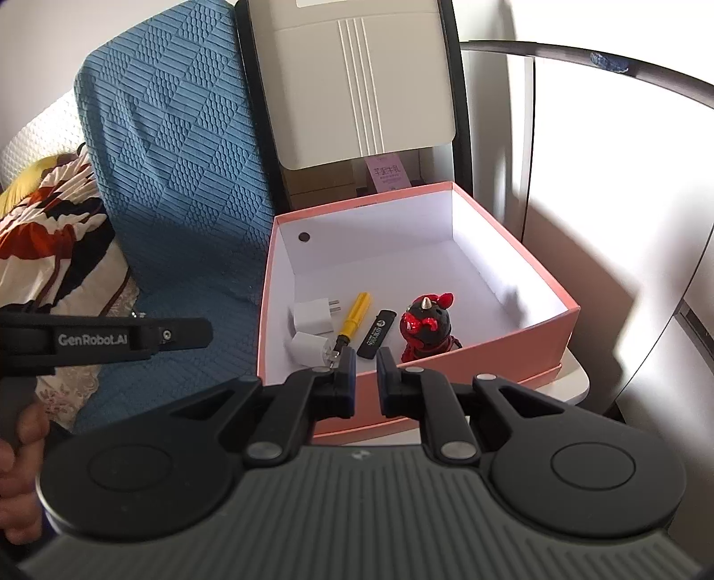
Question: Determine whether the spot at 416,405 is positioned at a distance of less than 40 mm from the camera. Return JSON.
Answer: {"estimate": false}

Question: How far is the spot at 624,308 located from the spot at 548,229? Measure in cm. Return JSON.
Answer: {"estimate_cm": 21.9}

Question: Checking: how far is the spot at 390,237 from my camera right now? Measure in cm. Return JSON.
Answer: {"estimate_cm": 56.7}

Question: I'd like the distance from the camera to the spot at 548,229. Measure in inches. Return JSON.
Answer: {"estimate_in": 21.0}

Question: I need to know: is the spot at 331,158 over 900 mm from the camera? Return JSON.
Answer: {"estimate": false}

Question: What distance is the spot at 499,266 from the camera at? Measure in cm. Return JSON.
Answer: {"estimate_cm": 42.4}

